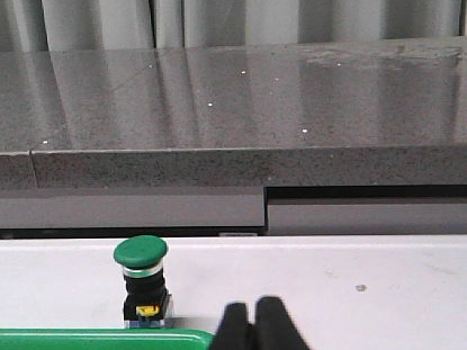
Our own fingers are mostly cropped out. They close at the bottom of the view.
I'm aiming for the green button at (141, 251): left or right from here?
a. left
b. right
a
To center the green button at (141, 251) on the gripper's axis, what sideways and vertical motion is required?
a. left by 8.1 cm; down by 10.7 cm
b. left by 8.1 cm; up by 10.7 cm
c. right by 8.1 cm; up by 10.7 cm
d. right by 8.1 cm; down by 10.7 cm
a
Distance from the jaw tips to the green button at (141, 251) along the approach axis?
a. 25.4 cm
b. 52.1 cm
a
